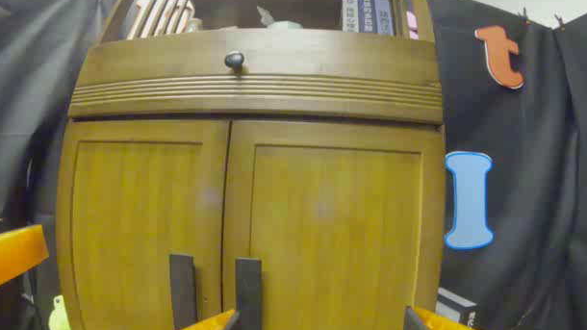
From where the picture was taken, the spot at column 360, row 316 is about 0.341 meters away.
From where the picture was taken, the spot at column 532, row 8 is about 0.940 meters away.
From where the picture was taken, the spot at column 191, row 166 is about 0.383 meters away.
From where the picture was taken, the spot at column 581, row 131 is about 0.728 meters away.
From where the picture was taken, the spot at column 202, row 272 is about 0.358 meters away.
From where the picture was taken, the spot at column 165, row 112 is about 0.393 meters away.
